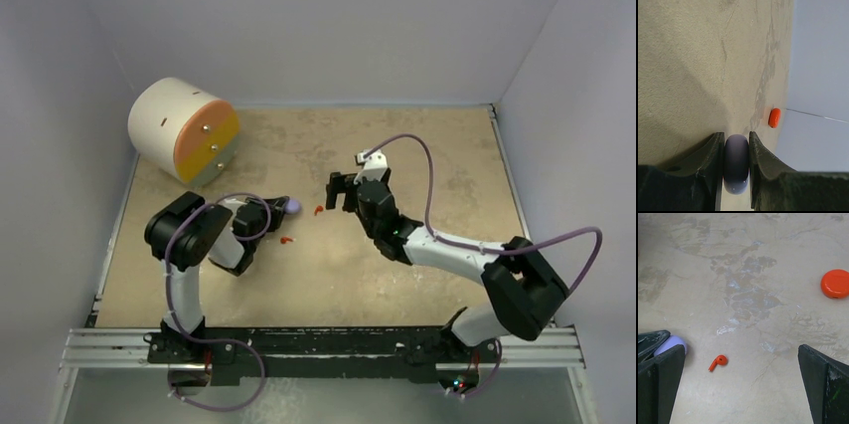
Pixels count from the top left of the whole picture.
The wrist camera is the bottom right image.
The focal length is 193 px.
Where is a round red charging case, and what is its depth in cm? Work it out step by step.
Location: (836, 283)
Opposite edges: (837, 269), (837, 298)
Size in pixels = 298 - 269 = 29 px
Actual size ~ 4.7 cm
Distance from the camera = focal length * actual size / size in pixels = 193 * 4.7 / 29 = 31.3 cm
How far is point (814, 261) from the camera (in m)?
0.34
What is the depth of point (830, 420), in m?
0.10
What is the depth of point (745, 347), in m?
0.30
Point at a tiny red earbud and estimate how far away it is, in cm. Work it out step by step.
Location: (718, 361)
Opposite edges: (711, 371), (725, 356)
Size in pixels = sqrt((725 - 711)**2 + (371 - 356)**2) = 21 px
Actual size ~ 3.2 cm
Distance from the camera = focal length * actual size / size in pixels = 193 * 3.2 / 21 = 29.4 cm
